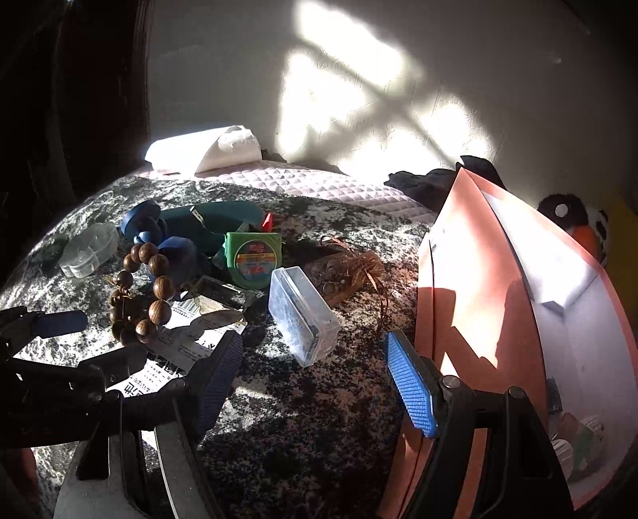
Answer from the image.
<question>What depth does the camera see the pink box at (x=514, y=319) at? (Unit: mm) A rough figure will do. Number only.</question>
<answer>89</answer>
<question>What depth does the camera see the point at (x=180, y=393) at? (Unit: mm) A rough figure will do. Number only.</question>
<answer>67</answer>
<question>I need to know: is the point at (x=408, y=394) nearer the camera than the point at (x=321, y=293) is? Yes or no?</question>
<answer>yes</answer>
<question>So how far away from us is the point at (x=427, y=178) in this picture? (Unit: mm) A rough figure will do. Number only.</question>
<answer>464</answer>
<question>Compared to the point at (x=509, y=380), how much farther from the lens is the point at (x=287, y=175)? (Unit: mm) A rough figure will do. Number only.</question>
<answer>364</answer>
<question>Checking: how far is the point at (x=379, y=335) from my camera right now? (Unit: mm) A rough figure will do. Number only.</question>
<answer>218</answer>
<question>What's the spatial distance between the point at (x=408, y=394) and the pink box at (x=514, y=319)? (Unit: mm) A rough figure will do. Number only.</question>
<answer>67</answer>
